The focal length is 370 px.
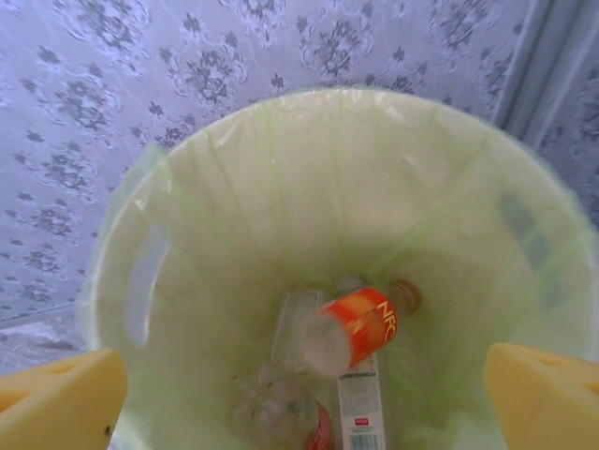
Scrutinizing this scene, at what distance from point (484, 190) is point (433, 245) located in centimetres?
9.2

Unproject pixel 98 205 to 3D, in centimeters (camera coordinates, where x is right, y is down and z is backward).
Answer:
(-23.2, -2.2, -41.6)

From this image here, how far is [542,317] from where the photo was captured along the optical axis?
7.25 inches

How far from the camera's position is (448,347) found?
1.106 ft

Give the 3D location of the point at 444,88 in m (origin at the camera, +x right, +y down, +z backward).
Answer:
(0.149, -0.142, -0.377)

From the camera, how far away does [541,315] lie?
18.6 centimetres

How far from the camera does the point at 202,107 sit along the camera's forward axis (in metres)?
0.344

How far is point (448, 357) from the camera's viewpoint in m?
0.336

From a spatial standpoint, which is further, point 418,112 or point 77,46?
point 77,46

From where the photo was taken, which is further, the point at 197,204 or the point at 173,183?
the point at 197,204

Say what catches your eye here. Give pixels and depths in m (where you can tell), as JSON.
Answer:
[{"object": "orange-labelled bottle", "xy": [361, 328]}, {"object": "bin", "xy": [328, 100], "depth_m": 0.279}]

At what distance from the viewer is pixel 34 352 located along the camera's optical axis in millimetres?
507

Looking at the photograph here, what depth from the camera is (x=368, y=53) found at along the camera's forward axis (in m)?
0.333

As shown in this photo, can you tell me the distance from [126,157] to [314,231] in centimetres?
20.7

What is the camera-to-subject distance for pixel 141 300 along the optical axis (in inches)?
9.12

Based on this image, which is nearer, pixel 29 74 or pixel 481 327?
pixel 481 327

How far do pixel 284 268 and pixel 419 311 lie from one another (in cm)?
15.5

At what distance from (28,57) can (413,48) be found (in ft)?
1.061
